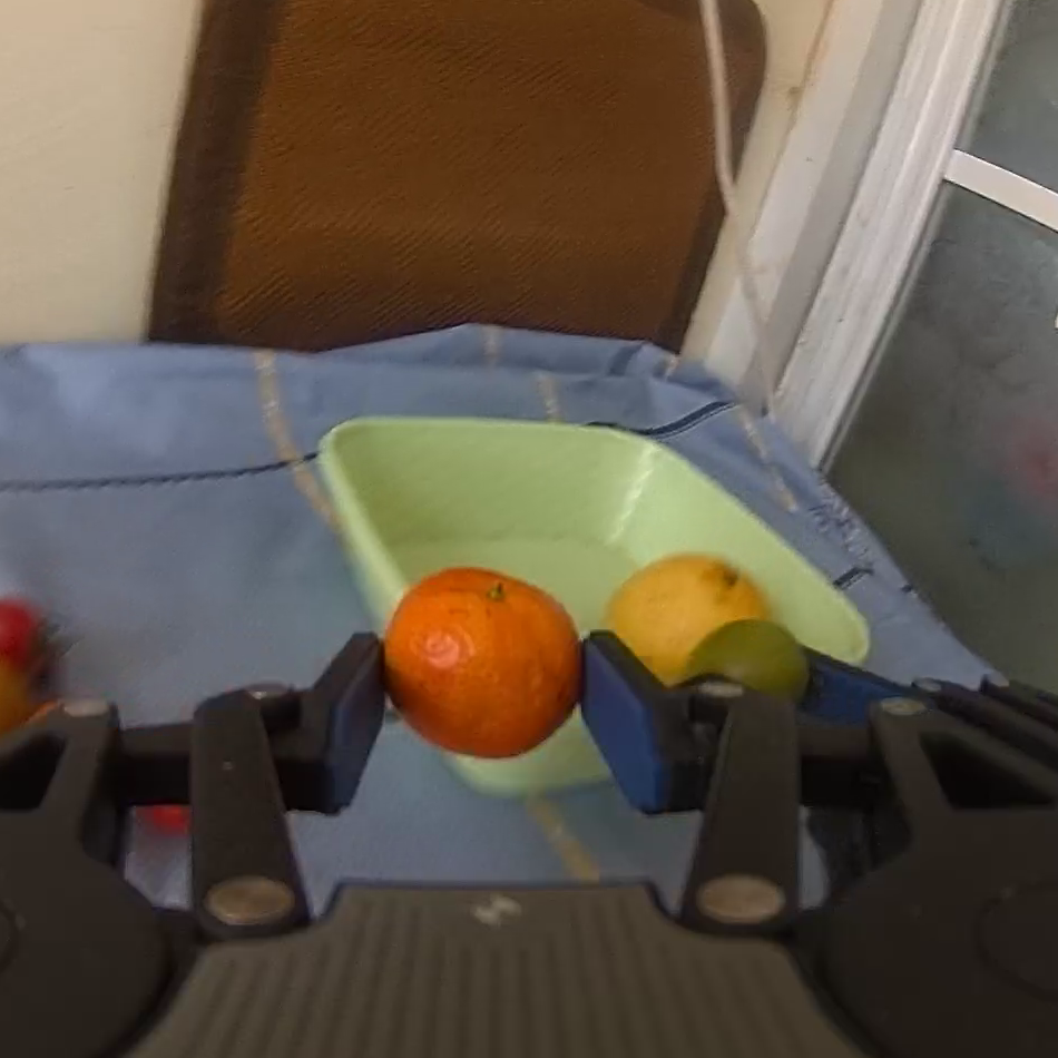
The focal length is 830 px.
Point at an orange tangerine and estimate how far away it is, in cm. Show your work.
Location: (482, 658)
Edges: (384, 663), (580, 663)
Size in pixels = 580 − 384 = 196 px
Real size ≈ 3.4 cm
Distance from the camera = focal length × real size / size in pixels = 830 × 3.4 / 196 = 14.4 cm
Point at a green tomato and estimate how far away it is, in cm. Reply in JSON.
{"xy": [746, 658], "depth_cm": 18.4}
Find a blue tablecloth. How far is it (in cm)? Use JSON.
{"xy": [85, 497], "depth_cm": 32.1}
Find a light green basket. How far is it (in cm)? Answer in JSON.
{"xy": [507, 480], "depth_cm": 36.5}
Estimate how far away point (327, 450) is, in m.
0.298
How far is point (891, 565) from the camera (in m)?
0.490
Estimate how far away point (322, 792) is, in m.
0.097
